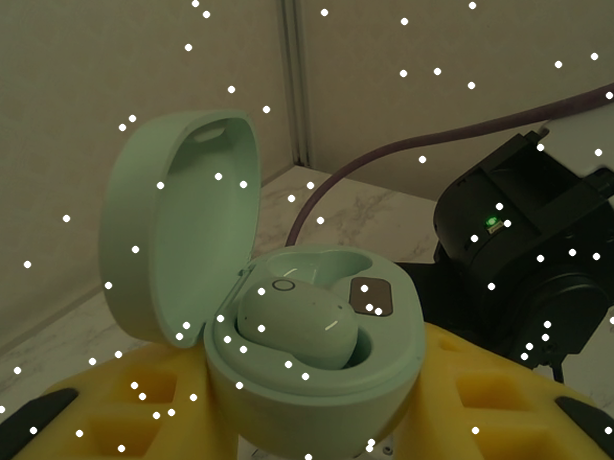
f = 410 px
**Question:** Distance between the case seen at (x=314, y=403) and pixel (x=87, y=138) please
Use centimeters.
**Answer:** Best guess: 58.9 cm.

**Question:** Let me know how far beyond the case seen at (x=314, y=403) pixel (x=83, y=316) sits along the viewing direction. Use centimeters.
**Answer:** 49.3 cm farther.

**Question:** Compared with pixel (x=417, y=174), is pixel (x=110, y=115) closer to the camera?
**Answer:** Yes.

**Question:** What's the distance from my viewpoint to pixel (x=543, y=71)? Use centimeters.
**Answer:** About 58.4 cm.

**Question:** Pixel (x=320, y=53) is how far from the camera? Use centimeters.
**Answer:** Pixel (x=320, y=53) sits about 79.1 cm away.

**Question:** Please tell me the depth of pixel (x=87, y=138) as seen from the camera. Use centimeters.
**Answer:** Depth: 54.5 cm.

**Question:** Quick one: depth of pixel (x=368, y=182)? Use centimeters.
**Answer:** Close to 87.2 cm.

